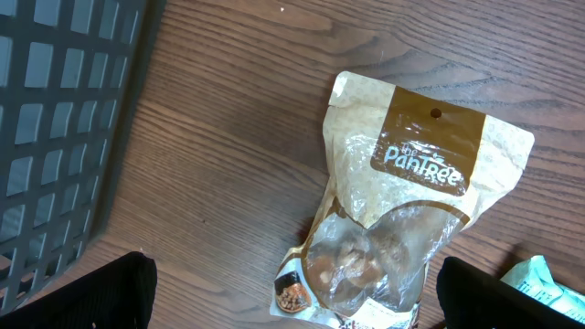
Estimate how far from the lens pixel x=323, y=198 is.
I'd say 0.275 meters.
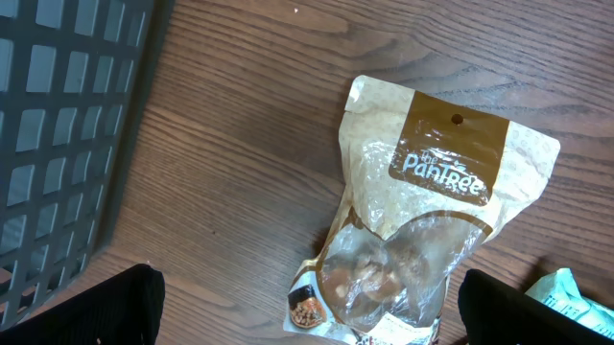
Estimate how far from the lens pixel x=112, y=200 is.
I'd say 0.309 meters.
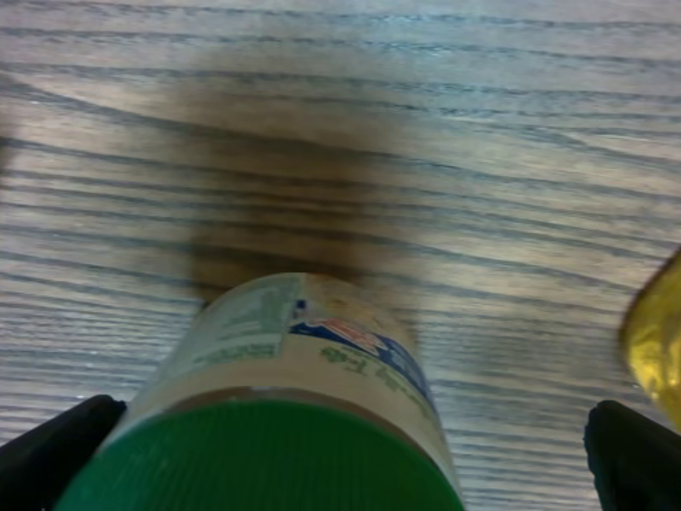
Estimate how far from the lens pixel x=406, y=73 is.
I'd say 0.111 meters.
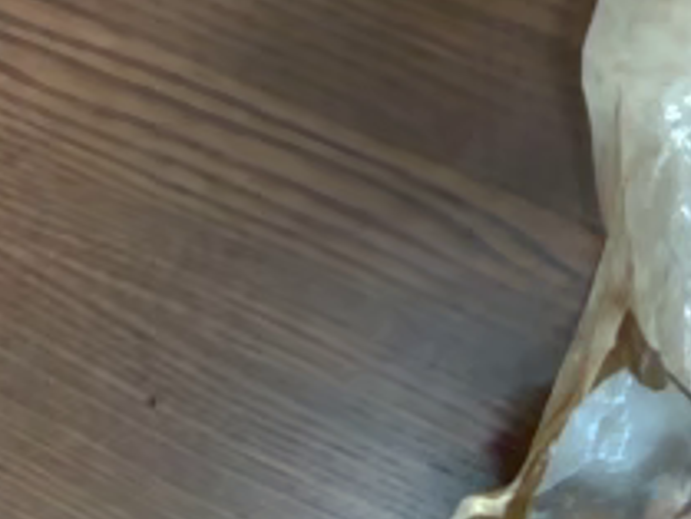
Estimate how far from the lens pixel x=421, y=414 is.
I'd say 0.292 meters.
